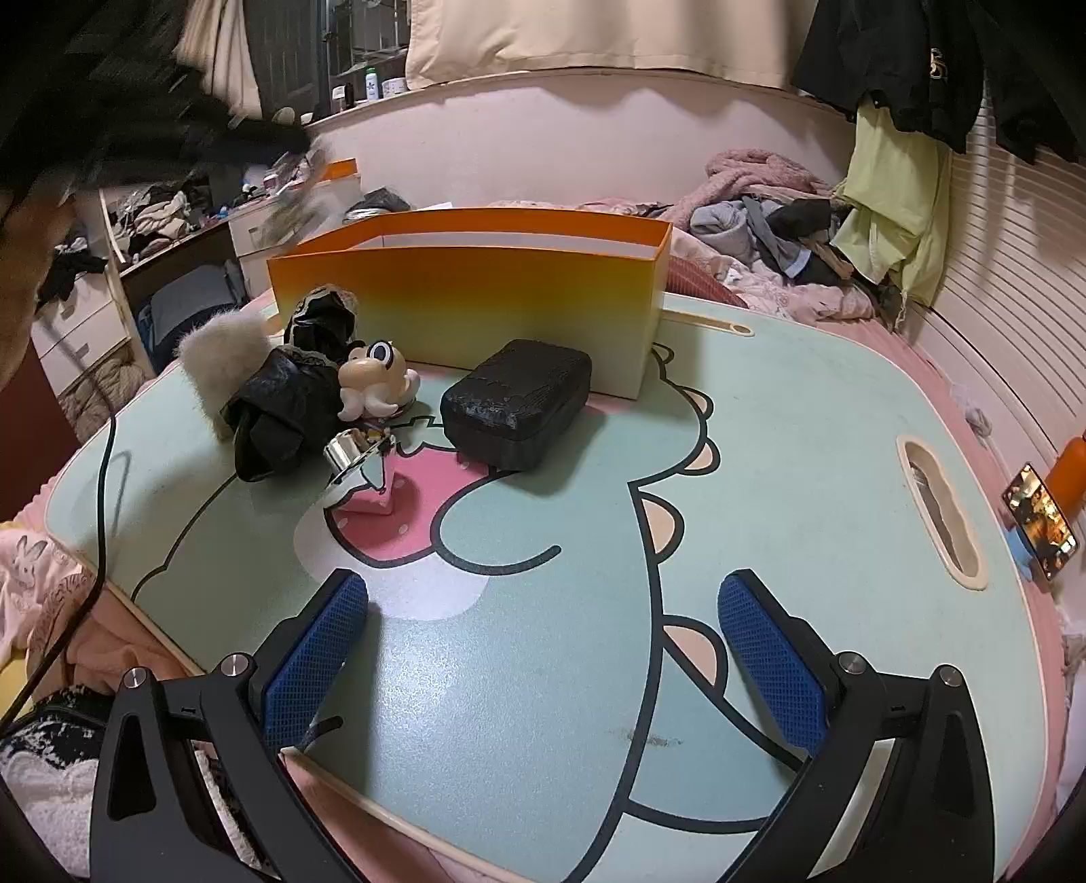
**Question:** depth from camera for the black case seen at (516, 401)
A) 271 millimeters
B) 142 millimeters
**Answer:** B

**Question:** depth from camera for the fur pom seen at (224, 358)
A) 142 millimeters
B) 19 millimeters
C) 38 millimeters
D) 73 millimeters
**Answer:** A

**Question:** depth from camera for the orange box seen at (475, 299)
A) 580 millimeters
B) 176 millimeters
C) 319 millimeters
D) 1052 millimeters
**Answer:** B

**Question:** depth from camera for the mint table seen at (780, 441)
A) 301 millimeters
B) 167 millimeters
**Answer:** B

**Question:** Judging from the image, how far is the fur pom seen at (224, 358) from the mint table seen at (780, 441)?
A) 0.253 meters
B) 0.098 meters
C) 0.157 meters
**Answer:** A

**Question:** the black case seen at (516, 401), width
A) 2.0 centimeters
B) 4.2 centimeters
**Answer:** B

